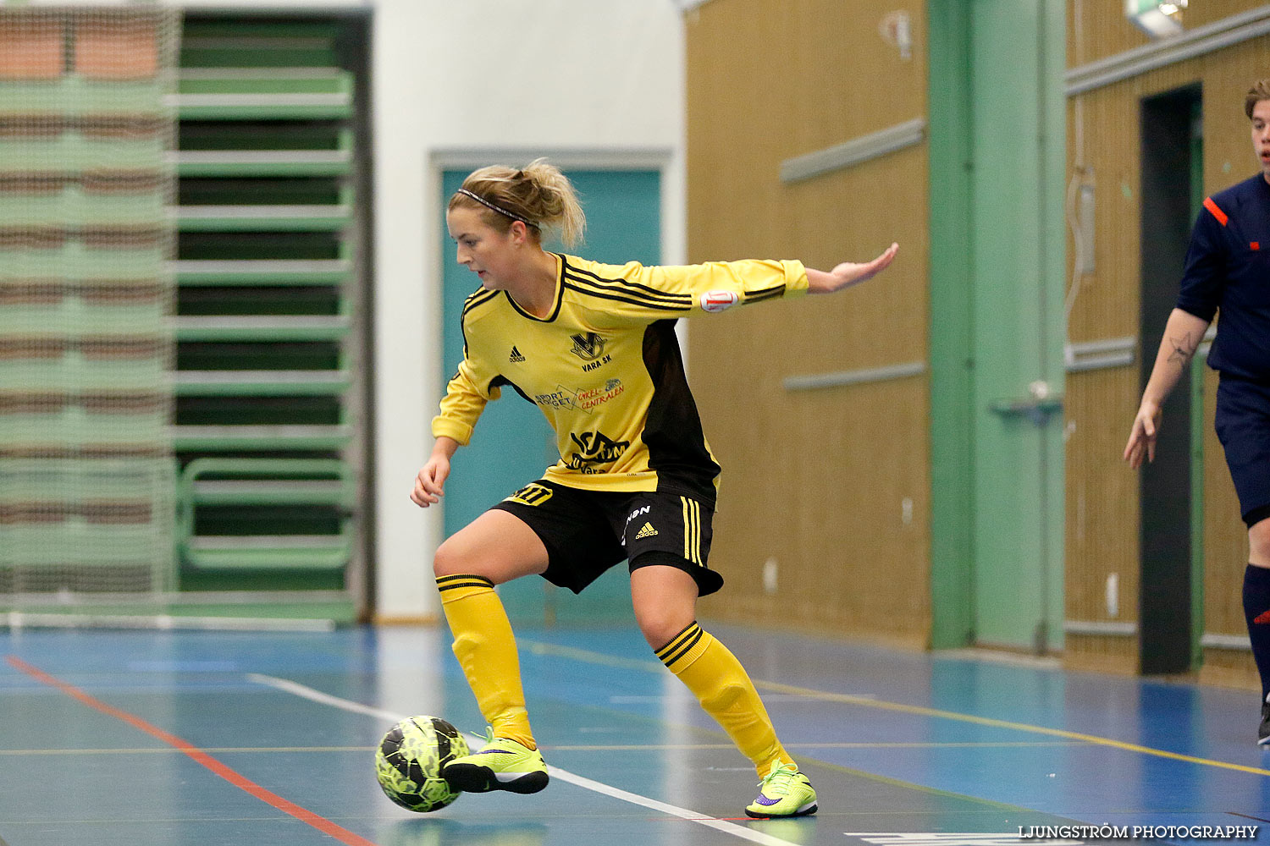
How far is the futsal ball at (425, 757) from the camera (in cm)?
837.5
